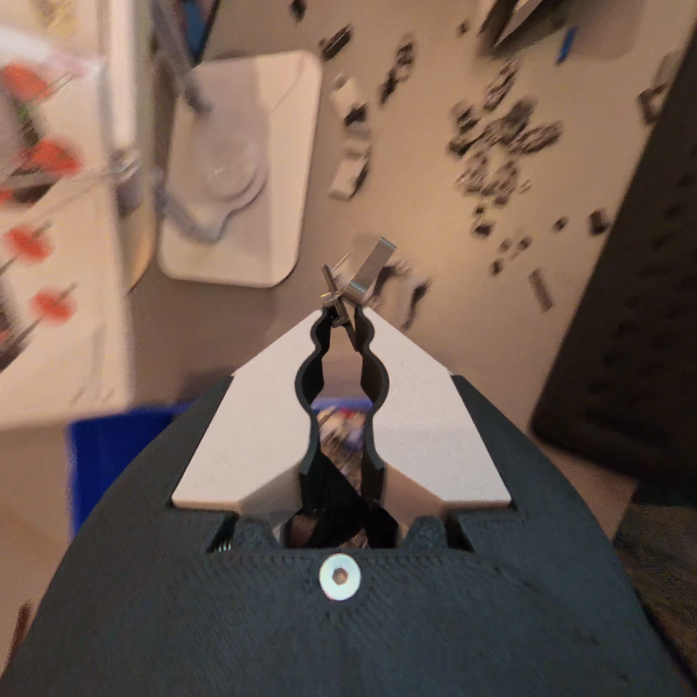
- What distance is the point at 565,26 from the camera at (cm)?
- Its depth is about 26.4 centimeters.
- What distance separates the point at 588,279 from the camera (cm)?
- 26.2 centimeters or so.
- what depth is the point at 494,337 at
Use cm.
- I'd estimate 28.1 centimeters.
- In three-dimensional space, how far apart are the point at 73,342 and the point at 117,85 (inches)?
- Roughly 5.1 inches in a straight line.
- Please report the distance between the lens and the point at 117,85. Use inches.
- Its depth is about 6.4 inches.
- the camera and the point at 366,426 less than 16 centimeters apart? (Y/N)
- Y.
